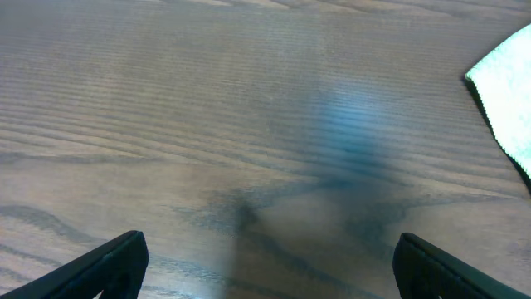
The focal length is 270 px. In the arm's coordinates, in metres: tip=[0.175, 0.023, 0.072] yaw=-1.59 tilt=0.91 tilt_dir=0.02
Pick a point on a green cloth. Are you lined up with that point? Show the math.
Green cloth: pixel (500, 74)
Spot straight below the gripper: (271, 261)
Error right in the picture ≈ 0.192 m
Error up in the picture ≈ 0.146 m
Picture right, in the arm's axes = (cos(yaw), sin(yaw)) = (cos(-1.59), sin(-1.59)) = (-0.019, -1.000)
Picture up, in the arm's axes = (-sin(yaw), cos(yaw)) = (1.000, -0.019)
Move = error right * picture right + error up * picture up = 0.192 * (-0.019, -1.000) + 0.146 * (1.000, -0.019) = (0.142, -0.195) m
New position = tip + move = (0.175, 0.023) + (0.142, -0.195) = (0.317, -0.172) m
Distance to move = sqrt(0.142^2 + (-0.195)^2) = 0.241 m
Lined up (within 0.02 m)? 0.241 >= 0.02, so no
